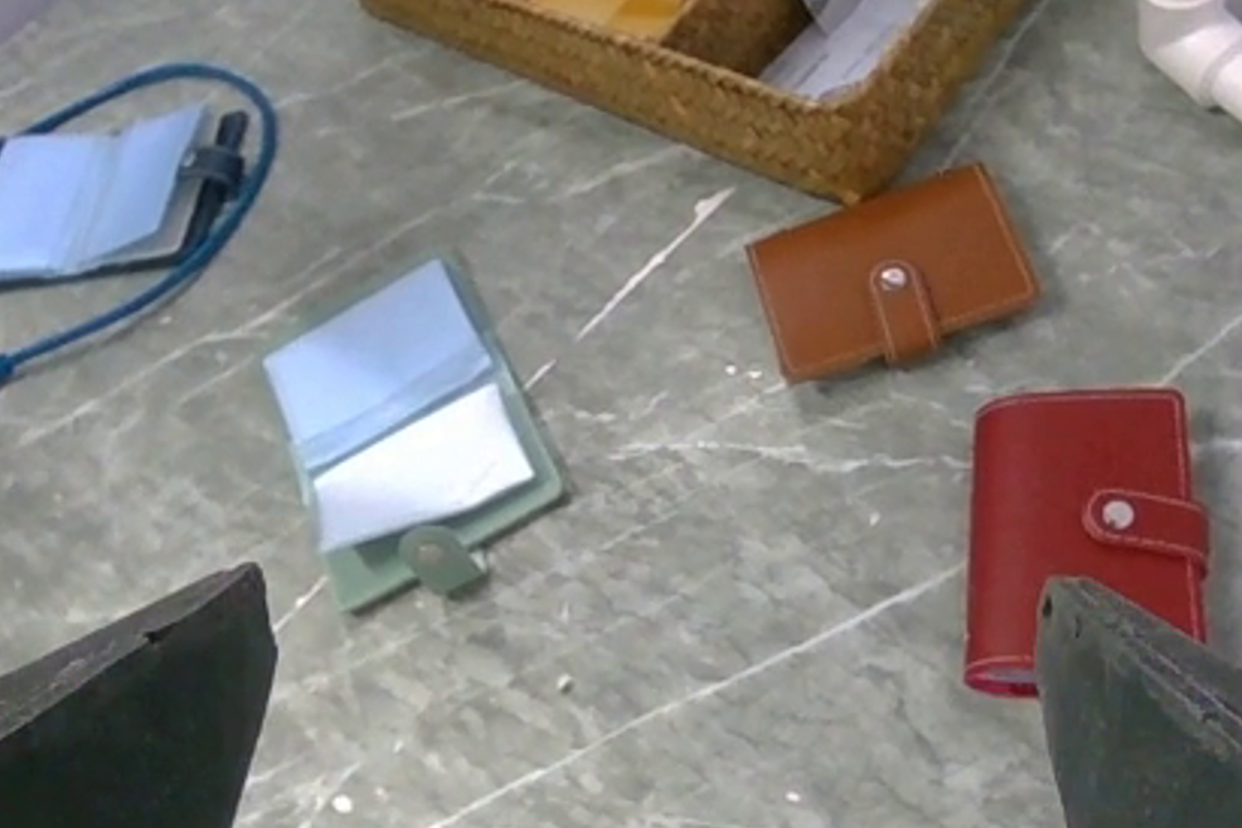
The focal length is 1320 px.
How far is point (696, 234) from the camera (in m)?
0.588
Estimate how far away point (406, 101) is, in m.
0.688
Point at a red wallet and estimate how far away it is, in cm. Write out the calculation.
Location: (1086, 512)
Edge pixels: (971, 543), (1207, 543)
Size in pixels = 1207 - 971 = 236 px
Physical size ≈ 7.7 cm
Depth = focal length · physical size / size in pixels = 1320 · 7.7 / 236 = 43.1 cm
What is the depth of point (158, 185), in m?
0.679
